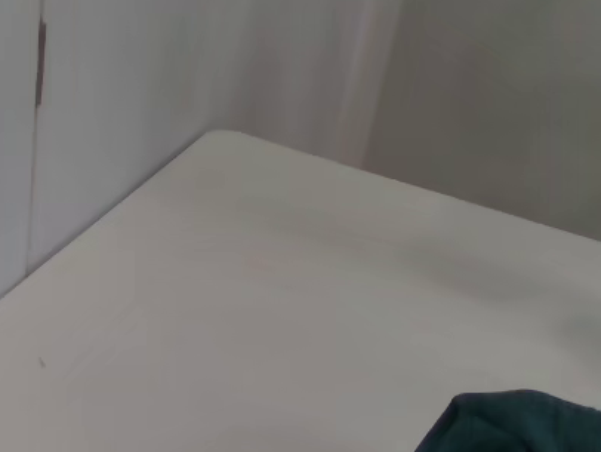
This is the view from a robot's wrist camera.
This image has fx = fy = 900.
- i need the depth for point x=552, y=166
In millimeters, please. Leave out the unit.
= 1632
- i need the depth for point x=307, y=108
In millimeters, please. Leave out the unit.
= 1046
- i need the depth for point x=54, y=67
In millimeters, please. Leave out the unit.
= 442
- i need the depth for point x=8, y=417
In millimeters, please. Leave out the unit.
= 408
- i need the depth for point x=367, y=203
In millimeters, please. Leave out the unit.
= 672
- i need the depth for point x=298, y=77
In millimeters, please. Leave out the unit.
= 947
